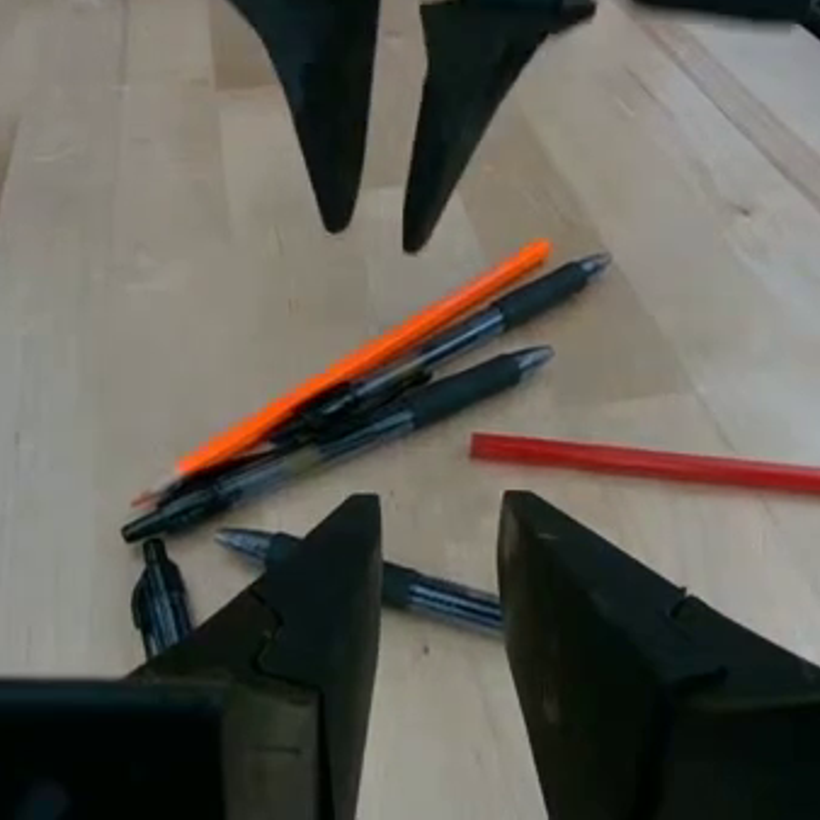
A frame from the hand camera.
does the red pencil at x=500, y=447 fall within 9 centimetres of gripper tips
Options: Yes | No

No

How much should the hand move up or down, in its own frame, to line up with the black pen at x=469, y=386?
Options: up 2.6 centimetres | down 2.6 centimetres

down 2.6 centimetres

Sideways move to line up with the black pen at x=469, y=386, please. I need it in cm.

Right 2.0 centimetres.

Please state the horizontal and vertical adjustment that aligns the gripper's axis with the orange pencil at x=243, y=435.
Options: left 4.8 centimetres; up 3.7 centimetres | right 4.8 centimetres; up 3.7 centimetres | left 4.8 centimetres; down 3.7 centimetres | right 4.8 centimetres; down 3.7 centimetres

left 4.8 centimetres; down 3.7 centimetres

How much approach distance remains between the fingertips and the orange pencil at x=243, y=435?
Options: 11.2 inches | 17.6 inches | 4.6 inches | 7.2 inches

4.6 inches

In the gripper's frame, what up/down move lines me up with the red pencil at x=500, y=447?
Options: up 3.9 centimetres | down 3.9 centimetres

down 3.9 centimetres

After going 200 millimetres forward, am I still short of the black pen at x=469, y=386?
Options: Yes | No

No

